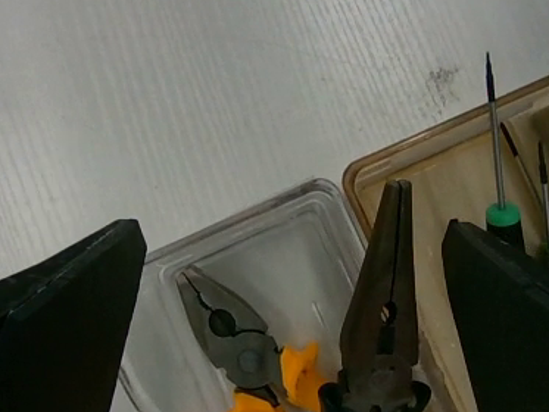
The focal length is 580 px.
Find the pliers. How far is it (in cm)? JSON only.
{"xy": [270, 374], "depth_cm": 21.1}
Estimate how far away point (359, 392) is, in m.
0.168
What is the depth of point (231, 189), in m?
0.231
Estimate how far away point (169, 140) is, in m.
0.234
